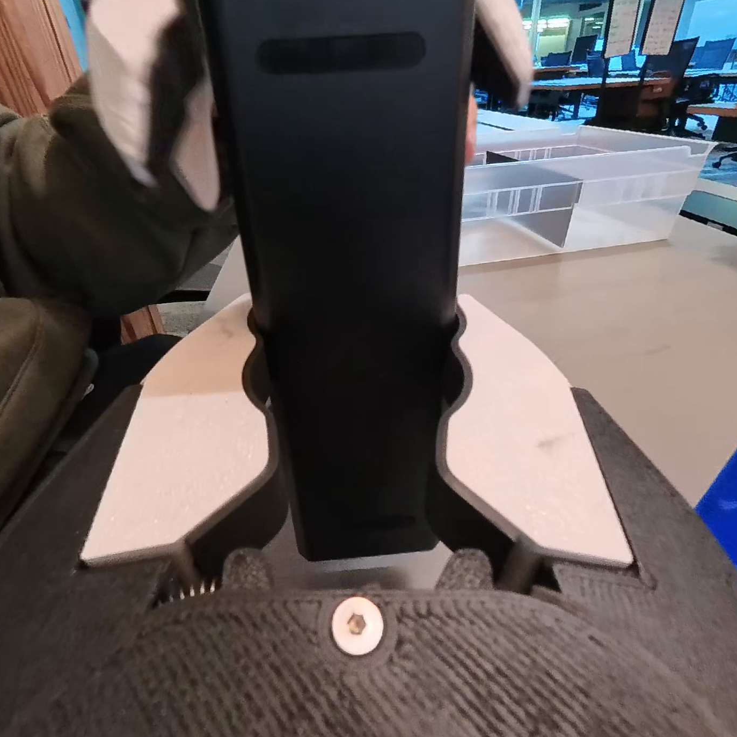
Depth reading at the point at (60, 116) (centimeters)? ~21.4 centimeters
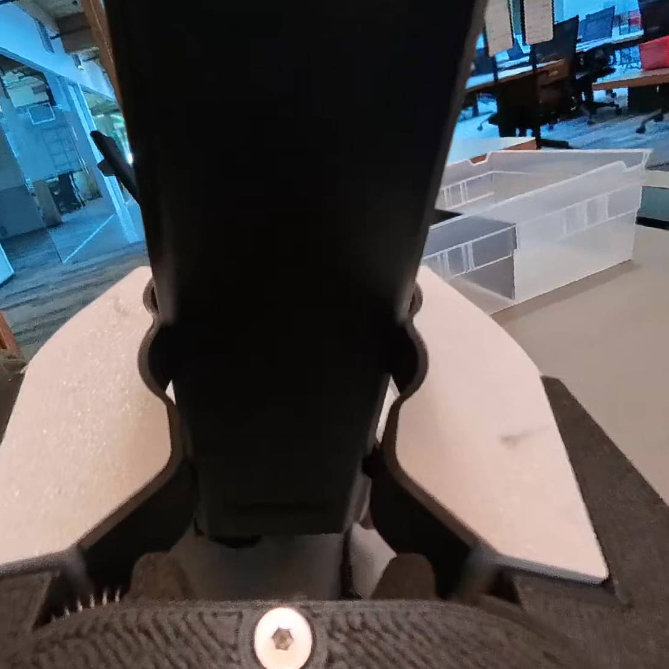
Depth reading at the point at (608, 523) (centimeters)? ~7.2 centimeters
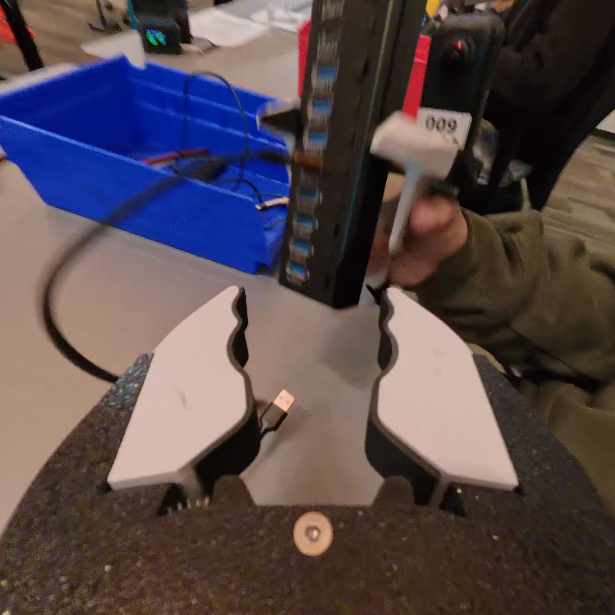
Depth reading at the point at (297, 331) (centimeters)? ~31.5 centimeters
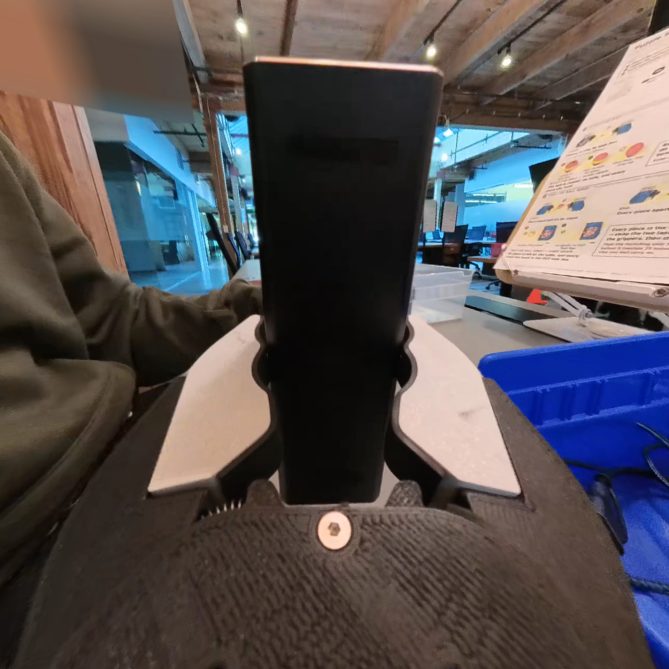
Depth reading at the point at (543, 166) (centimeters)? ~172.4 centimeters
